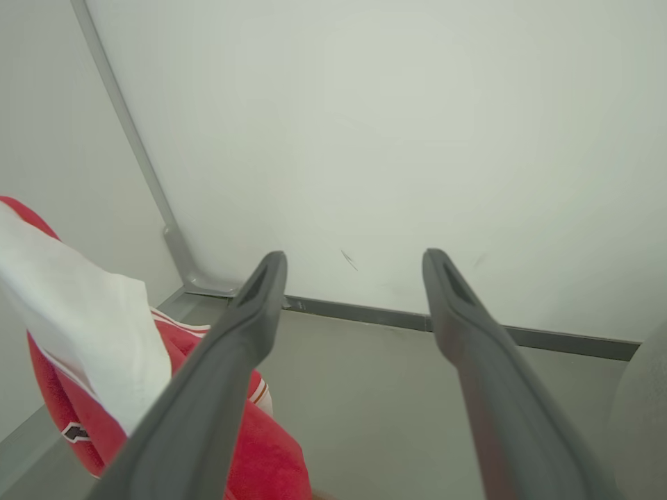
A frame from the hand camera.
Q: Checking: how far is the surface at (577, 382) from my camera right now? (in cm)
A: 63cm
Q: is the camera less than 200cm away from the surface at (265, 122)
Reply YES or NO.
A: YES
Q: Which one is closer up, the surface at (443, 25) or the surface at (560, 320)?
A: the surface at (443, 25)
Q: Estimate depth: the surface at (487, 146). (in cm)
A: 57cm
